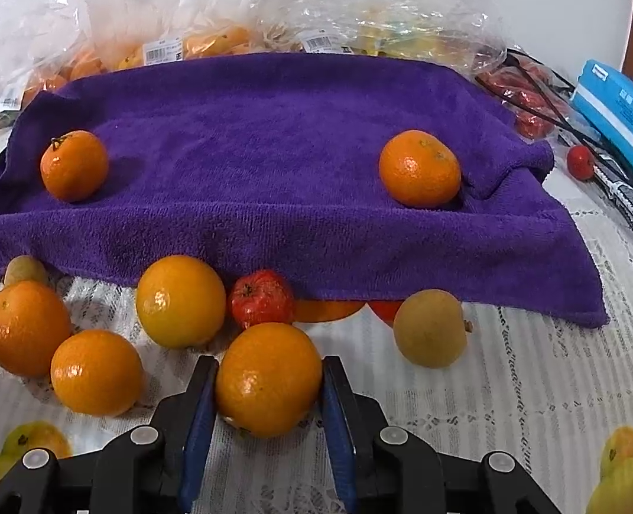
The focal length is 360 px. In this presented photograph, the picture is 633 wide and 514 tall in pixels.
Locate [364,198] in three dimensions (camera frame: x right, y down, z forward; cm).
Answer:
(2.6, -3.0, 18.7)

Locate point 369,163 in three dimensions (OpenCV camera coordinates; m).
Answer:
(0.032, -0.055, 0.210)

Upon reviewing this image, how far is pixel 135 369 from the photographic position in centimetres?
10.6

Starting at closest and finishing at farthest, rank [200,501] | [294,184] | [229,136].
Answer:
[200,501] < [294,184] < [229,136]

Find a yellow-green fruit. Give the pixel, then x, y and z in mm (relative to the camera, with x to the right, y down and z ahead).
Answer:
(431,327), at (39, 23, 117)

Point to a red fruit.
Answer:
(262, 297)

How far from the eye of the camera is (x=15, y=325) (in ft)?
0.326

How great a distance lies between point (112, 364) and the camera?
0.325 feet

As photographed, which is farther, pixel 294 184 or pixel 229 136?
pixel 229 136

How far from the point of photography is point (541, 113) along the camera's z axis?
255mm

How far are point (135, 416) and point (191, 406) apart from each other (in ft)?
0.147

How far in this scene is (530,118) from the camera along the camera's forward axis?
0.841ft

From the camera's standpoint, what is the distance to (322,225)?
129 mm

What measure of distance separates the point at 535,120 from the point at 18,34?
0.483 m

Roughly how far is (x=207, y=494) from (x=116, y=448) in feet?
0.152

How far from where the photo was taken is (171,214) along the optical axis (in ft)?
0.416

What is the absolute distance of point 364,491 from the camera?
6.5 cm

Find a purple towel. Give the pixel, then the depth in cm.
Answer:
(292, 192), 18.9 cm

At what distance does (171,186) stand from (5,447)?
16.1 cm

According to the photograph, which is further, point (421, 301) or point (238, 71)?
point (238, 71)
